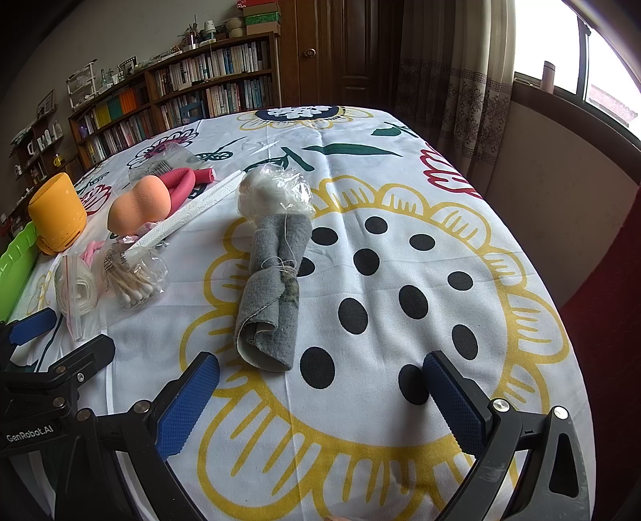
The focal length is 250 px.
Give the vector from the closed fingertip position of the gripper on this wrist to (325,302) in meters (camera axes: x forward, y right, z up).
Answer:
(0.002, 0.001, 0.026)

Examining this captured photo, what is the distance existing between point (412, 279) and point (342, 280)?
0.138 ft

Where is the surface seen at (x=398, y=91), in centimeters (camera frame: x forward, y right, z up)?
(117.7, 48.7, 121.9)

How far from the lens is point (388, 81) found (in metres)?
1.259

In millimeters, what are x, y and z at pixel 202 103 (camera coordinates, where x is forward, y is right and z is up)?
(1107, -751, 1123)

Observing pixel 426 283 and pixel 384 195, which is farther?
pixel 384 195

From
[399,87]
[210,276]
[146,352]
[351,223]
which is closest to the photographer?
[146,352]

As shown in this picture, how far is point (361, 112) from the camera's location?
0.386 meters

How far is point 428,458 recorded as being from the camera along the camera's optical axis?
0.261 ft

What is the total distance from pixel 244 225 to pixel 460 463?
0.646 ft

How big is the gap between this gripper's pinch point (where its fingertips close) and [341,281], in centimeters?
4.0

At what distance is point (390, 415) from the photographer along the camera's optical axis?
94mm

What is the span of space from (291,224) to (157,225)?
0.349 ft

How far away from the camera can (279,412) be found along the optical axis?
0.316 ft

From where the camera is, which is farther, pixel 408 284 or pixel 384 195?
pixel 384 195

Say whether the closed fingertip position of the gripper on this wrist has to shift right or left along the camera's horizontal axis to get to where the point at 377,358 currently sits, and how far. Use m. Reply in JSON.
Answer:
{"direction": "right", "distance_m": 0.025}

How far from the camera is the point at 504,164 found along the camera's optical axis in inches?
32.74

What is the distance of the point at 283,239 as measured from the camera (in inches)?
5.09

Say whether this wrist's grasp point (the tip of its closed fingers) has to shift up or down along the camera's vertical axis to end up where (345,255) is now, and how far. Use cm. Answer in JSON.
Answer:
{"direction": "up", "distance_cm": 5.3}

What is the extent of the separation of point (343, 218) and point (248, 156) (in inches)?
6.33

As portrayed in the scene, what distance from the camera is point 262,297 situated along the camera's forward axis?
0.105m

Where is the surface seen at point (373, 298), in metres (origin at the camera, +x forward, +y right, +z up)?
(0.132, 0.028, -0.009)

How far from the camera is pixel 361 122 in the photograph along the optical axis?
13.37 inches

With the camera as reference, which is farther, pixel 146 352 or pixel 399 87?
pixel 399 87

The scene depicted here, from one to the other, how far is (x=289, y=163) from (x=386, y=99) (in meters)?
1.696

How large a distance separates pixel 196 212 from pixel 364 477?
0.206 m

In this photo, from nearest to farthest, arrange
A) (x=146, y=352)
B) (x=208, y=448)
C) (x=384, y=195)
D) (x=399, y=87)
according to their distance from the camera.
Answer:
1. (x=208, y=448)
2. (x=146, y=352)
3. (x=384, y=195)
4. (x=399, y=87)
